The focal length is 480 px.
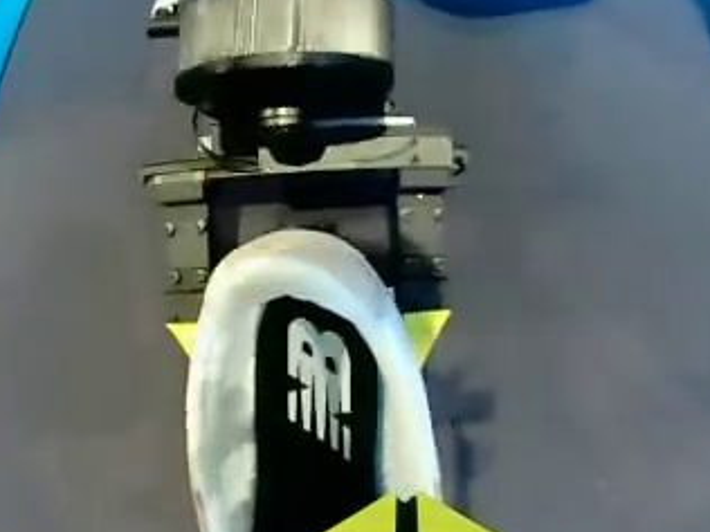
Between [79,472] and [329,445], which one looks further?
[79,472]

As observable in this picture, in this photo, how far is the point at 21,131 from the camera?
0.871ft

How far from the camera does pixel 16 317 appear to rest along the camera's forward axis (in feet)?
0.787

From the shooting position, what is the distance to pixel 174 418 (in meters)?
0.230

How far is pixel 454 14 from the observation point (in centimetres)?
28.1

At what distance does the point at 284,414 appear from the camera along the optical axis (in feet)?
0.646

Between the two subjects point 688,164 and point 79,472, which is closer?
point 79,472

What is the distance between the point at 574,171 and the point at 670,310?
10.5 centimetres

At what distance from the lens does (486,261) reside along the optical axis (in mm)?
248

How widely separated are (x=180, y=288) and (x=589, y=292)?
212 mm

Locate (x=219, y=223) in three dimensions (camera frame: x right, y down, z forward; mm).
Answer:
(-74, -24, 250)

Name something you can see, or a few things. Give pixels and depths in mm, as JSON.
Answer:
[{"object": "black insole", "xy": [313, 407], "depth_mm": 197}]

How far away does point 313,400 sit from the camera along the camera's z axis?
19.7cm

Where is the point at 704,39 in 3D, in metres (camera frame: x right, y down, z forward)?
(0.285, -0.205, 0.288)

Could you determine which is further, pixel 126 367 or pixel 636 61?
pixel 636 61

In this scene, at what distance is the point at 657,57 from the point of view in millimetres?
281

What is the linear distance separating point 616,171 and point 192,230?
0.799ft

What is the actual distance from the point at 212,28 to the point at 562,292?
21.7cm
